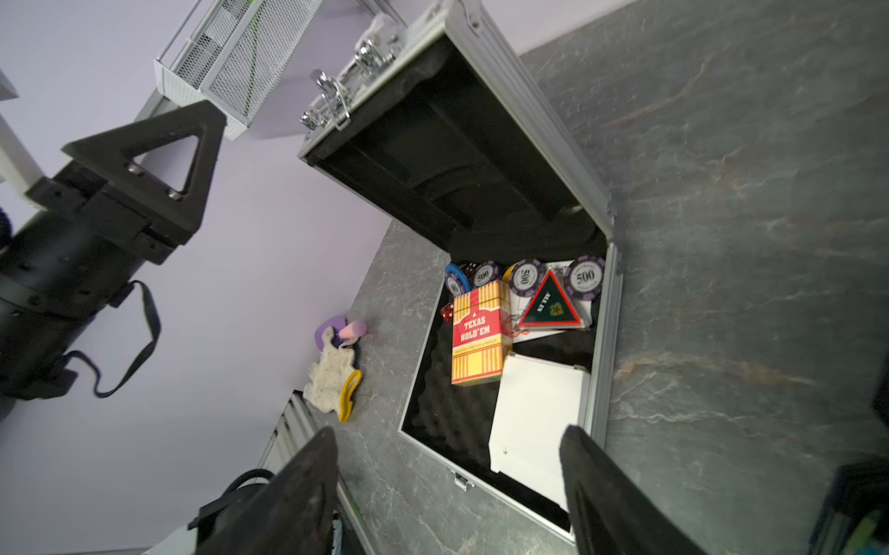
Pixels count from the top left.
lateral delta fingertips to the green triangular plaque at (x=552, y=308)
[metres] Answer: right by 0.092 m
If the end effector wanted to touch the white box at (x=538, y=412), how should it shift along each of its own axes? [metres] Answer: right by 0.068 m / down by 0.107 m / forward by 0.104 m
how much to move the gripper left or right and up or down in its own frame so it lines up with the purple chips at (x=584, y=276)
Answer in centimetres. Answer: right by 11.9 cm / down by 3.9 cm
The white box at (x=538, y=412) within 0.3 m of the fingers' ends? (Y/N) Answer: Y
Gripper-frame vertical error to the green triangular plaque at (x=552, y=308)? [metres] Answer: down by 0.065 m
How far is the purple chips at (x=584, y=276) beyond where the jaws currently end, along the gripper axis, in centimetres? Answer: ~18.1 cm
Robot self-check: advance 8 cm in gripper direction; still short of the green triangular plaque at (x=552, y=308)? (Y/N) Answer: Y
